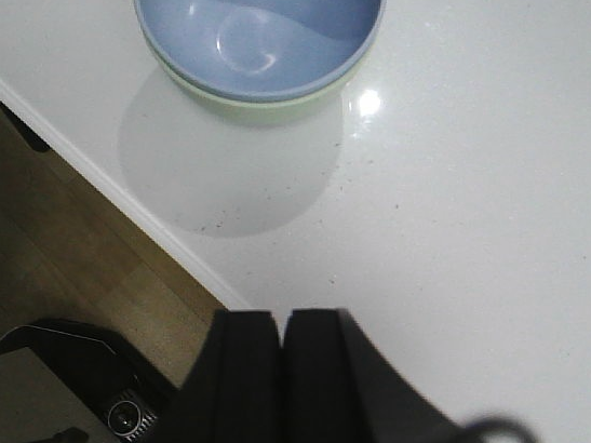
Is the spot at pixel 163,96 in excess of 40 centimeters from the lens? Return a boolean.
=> false
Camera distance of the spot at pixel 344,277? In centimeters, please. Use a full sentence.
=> The distance from the camera to the spot at pixel 344,277 is 29.9 centimeters.
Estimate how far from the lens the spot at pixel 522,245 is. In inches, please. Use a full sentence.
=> The spot at pixel 522,245 has a depth from the camera of 12.1 inches.
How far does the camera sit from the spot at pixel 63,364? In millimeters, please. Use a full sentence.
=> The range from the camera to the spot at pixel 63,364 is 942 millimeters.
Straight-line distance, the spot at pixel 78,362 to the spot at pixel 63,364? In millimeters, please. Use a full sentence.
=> The spot at pixel 78,362 and the spot at pixel 63,364 sit about 25 millimeters from each other.
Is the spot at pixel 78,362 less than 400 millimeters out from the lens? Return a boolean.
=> false
